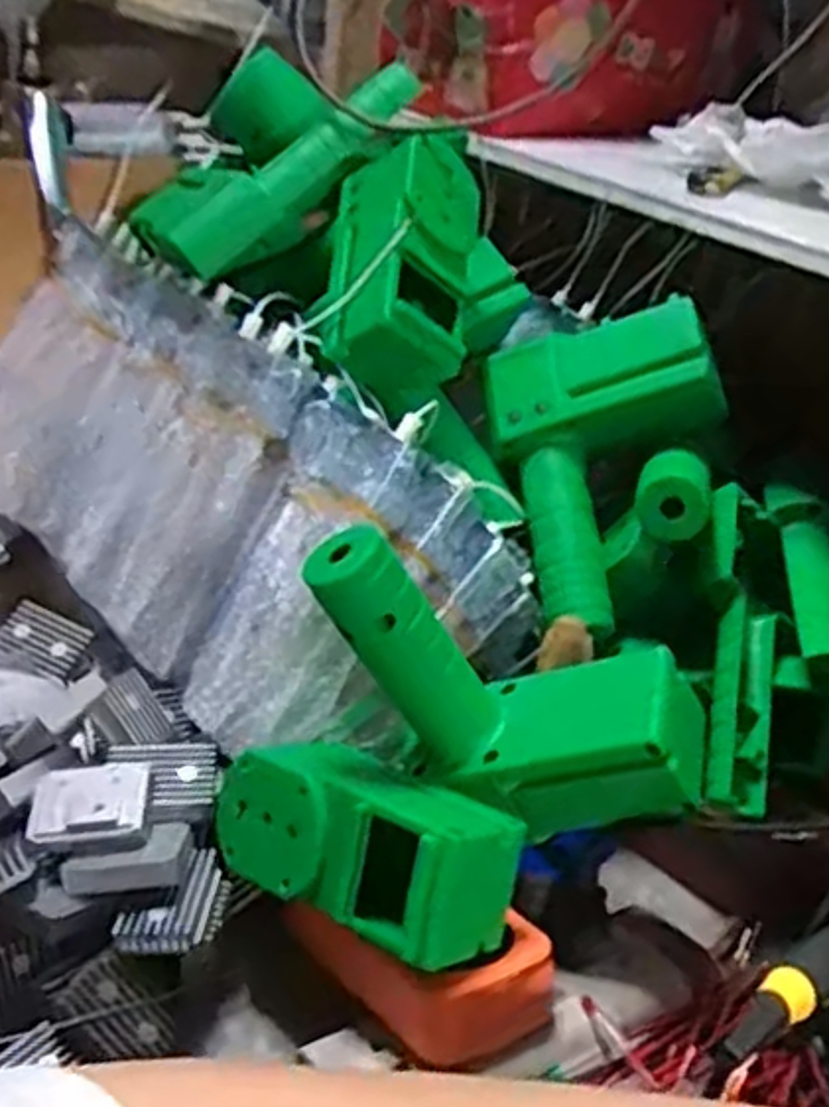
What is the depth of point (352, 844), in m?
0.410
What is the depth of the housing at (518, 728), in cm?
45.3
